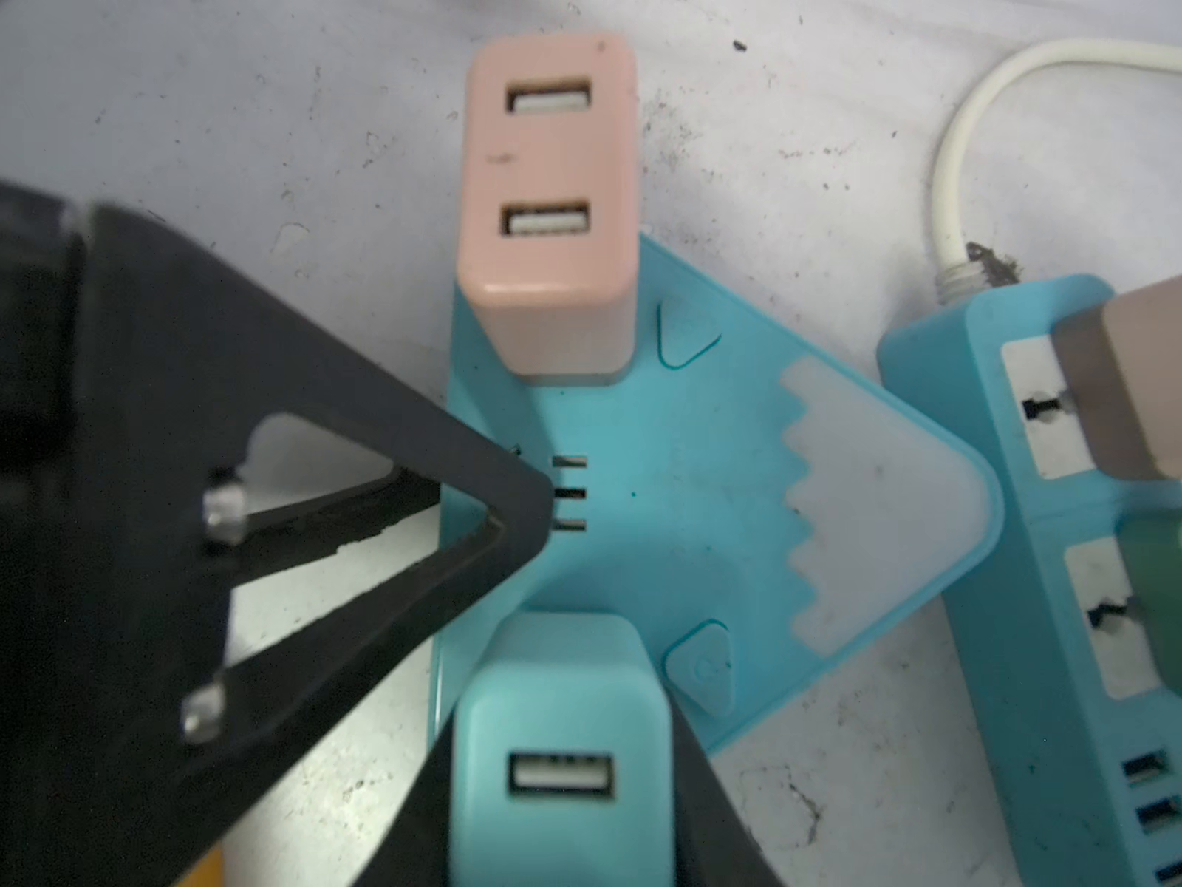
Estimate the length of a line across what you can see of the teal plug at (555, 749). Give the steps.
Real size ≈ 2.7 cm
Edges: (453, 749), (671, 749)
Apparent size = 671 - 453 = 218 px
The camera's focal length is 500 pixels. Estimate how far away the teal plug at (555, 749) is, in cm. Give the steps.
Depth = focal length * real size / apparent size = 500 * 2.7 / 218 = 6.2 cm
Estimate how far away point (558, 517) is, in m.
0.106
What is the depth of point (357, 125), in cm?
15.3
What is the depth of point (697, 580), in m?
0.102
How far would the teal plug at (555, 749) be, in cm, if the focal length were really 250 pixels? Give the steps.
Depth = focal length * real size / apparent size = 250 * 2.7 / 218 = 3.1 cm
